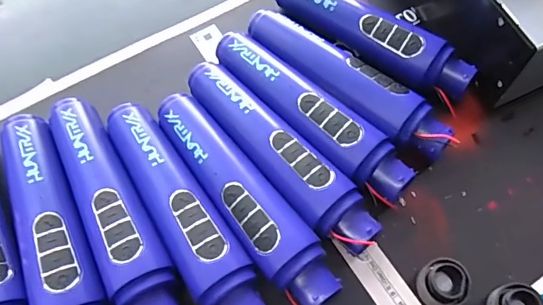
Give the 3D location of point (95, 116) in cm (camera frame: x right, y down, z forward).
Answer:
(-12.6, -2.6, 33.4)

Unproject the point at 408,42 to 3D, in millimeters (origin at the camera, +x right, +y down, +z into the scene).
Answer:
(100, -80, 323)

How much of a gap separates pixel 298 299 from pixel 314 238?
0.121ft

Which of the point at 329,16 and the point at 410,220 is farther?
the point at 329,16

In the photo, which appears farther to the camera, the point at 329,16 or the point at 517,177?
the point at 329,16

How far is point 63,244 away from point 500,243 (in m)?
0.28

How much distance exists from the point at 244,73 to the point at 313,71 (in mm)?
51

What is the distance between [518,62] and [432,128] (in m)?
0.07

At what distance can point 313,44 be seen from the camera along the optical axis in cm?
33.5

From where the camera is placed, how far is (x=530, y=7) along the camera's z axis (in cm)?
27.8

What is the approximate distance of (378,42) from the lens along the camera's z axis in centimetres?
33.1

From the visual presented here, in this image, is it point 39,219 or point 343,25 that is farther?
point 343,25

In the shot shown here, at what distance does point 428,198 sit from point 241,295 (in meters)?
0.14

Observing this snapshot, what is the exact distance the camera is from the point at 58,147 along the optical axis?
1.036 feet

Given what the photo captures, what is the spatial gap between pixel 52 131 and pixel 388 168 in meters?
0.23

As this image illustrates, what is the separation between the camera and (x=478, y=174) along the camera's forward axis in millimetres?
317

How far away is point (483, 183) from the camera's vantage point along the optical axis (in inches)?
12.33

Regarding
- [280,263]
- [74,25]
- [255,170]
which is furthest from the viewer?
[74,25]

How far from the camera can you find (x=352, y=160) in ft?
0.96

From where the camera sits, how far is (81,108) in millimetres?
332

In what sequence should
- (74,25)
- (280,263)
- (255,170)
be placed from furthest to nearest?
(74,25)
(255,170)
(280,263)

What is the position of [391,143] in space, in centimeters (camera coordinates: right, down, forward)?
(8.0, -0.6, 29.7)

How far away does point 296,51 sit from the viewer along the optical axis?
0.34 meters
